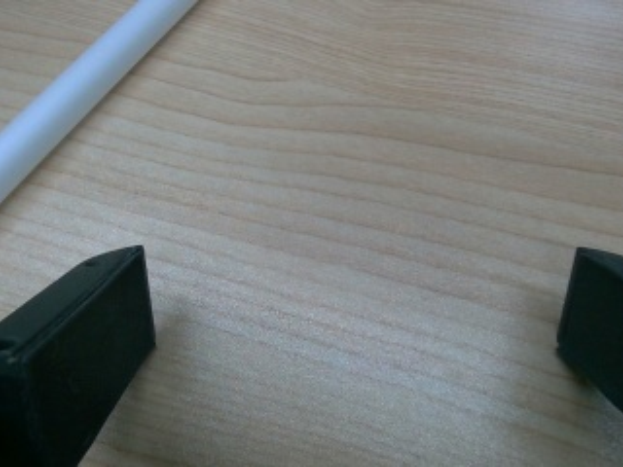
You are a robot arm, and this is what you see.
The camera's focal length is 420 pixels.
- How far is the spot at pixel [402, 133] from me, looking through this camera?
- about 127 millimetres
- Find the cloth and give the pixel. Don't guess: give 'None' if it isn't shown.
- None
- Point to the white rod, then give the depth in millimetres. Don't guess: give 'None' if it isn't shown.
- [41, 137], 120 millimetres
